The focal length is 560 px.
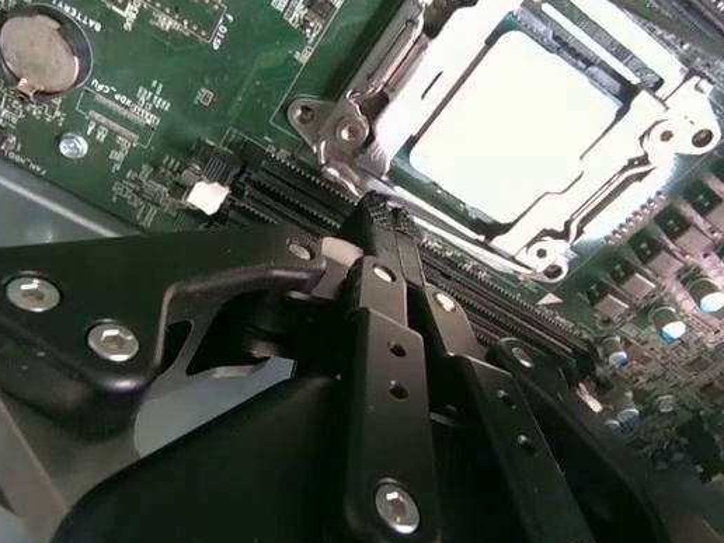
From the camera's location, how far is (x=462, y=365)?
0.099m

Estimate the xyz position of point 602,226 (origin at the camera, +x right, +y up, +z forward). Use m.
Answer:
(0.073, 0.014, 0.172)

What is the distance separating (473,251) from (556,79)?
5.8 cm

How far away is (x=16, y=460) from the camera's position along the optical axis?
0.213 feet

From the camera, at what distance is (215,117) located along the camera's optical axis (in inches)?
6.06

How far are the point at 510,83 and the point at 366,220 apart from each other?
0.161 ft

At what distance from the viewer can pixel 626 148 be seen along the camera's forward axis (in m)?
0.151

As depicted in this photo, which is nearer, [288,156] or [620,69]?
[620,69]

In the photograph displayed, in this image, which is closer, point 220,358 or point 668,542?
point 668,542

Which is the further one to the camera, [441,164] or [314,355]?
[441,164]

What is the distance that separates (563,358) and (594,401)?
0.018 meters

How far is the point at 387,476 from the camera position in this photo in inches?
2.61

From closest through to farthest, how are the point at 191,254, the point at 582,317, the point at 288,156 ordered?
the point at 191,254 → the point at 288,156 → the point at 582,317

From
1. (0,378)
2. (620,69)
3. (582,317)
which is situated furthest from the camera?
(582,317)

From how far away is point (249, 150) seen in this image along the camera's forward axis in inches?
6.12

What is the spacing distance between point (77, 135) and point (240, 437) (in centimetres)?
12.6

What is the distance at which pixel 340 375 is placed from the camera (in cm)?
8.9

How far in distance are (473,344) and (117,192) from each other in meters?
0.119

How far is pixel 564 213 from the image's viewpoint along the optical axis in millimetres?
163

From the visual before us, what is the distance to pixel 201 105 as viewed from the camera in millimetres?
152

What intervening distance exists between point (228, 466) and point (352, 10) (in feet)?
0.374

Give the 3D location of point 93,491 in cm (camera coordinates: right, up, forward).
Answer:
(-2.8, -2.3, 5.7)

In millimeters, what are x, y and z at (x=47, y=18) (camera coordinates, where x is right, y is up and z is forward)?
(-79, 63, 134)
